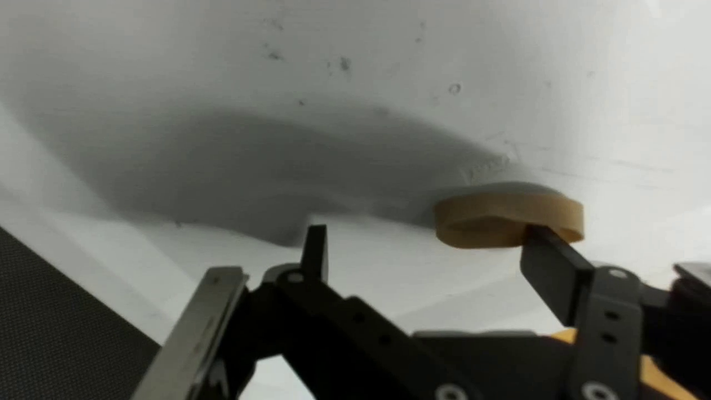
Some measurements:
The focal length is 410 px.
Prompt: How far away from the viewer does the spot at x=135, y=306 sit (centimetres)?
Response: About 19.7cm

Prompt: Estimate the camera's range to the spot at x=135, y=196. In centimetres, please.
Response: About 16.4cm

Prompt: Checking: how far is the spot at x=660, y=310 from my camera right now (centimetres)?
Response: About 10.8cm

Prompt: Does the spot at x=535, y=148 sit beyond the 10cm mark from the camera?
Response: Yep

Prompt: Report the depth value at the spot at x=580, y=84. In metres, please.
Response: About 0.136m

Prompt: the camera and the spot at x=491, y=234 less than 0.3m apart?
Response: Yep

